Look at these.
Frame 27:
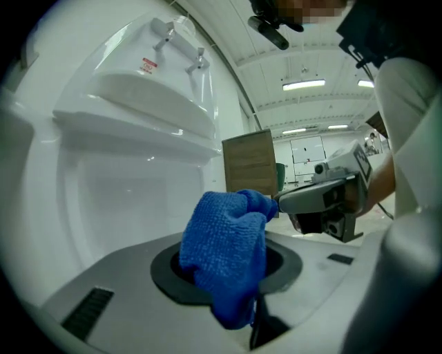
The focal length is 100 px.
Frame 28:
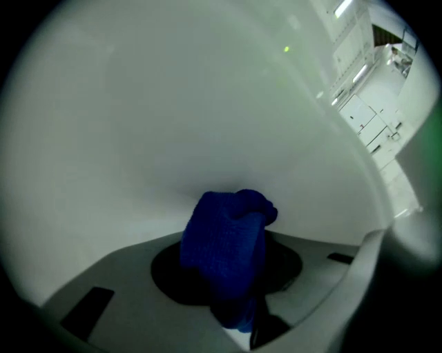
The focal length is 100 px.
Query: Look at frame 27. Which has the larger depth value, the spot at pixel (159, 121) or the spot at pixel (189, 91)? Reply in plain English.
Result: The farther one is the spot at pixel (189, 91).
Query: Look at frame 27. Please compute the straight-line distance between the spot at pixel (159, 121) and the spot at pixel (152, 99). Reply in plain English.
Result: Close to 1.2 inches.
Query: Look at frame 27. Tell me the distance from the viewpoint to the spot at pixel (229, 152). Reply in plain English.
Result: I'd estimate 40.8 inches.
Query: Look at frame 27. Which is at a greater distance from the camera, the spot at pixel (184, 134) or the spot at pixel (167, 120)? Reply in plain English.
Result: The more distant is the spot at pixel (184, 134).
